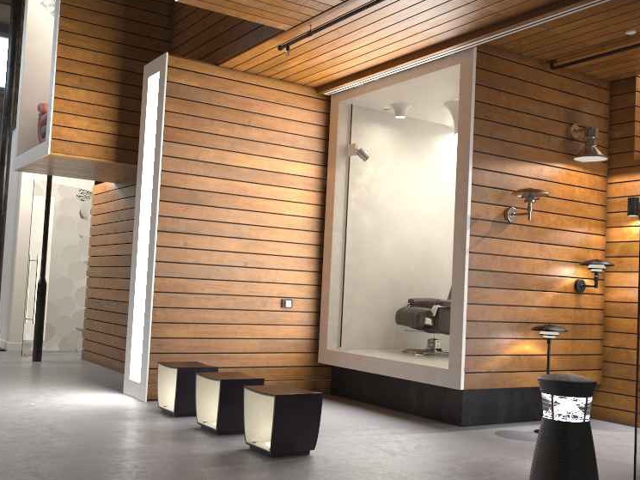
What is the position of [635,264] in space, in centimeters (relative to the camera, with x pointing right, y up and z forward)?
(275, -22, 660)

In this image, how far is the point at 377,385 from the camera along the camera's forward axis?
7.02m

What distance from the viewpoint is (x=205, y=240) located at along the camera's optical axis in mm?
6945

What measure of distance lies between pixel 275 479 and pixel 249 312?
10.3 ft

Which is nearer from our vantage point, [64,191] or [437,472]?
[437,472]

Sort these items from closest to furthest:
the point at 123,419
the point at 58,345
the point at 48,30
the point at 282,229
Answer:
the point at 123,419 → the point at 282,229 → the point at 48,30 → the point at 58,345

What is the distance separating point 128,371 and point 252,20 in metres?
3.35

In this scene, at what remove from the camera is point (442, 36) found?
5.96 m

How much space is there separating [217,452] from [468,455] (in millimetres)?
1637

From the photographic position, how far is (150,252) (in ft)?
22.1

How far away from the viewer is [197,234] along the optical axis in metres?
6.92

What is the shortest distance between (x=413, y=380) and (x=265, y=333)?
5.35 ft

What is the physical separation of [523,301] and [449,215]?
7.38ft

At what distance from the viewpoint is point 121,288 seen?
8.78 metres

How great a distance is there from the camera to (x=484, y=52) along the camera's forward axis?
6.12 m

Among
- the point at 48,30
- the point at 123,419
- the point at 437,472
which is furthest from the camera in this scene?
the point at 48,30

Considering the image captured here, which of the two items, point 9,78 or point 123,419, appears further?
point 9,78

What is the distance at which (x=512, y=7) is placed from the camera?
5294mm

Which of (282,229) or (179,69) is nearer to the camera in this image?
(179,69)

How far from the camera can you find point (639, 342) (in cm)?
347

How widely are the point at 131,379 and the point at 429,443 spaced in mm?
2946

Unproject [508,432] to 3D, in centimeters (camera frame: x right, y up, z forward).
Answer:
(147, -151, 593)

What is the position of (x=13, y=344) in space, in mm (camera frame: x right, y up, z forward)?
(-4225, -1445, 10496)
